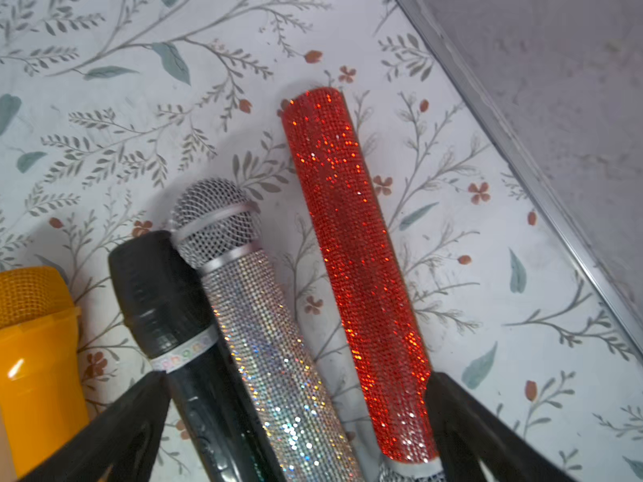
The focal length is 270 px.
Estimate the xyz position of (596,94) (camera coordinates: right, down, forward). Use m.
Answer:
(0.166, -0.083, 0.179)

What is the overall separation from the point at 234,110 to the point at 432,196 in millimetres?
146

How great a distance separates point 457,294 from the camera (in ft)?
0.604

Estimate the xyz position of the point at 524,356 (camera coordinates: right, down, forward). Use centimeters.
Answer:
(12.7, 6.8, 18.4)

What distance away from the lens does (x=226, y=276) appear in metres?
0.144

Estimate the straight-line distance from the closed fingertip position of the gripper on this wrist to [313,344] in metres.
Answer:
0.087

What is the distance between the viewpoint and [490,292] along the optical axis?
0.607 ft

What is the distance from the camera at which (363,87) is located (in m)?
0.187

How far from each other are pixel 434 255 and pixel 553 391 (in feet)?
0.348

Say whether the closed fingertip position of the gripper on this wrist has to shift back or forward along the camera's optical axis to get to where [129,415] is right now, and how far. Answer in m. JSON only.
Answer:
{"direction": "back", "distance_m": 0.025}

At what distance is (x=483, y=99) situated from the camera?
0.240 m

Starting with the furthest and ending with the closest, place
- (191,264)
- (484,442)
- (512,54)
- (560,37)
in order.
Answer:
(512,54)
(560,37)
(191,264)
(484,442)

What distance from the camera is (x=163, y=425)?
92mm

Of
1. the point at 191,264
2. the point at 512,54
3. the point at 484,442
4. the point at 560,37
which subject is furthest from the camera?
the point at 512,54

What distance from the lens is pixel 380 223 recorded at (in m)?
0.152

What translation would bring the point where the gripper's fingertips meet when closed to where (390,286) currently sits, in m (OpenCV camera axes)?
(0.044, -0.026, 0.053)

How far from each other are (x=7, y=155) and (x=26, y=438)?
177 mm

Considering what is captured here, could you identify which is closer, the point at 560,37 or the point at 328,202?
the point at 328,202

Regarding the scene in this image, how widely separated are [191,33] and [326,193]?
0.501ft

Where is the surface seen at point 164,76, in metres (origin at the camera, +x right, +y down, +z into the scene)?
(-0.113, -0.110, 0.181)

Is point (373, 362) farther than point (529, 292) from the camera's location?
No

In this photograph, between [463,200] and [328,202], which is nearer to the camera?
[328,202]

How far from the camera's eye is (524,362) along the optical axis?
0.184 meters

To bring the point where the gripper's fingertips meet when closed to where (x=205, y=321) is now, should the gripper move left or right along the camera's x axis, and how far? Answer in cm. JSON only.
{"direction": "left", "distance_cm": 6.1}

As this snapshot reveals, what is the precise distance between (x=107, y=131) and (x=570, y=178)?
0.343 meters

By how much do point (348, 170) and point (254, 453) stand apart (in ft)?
0.534

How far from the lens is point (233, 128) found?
182 mm
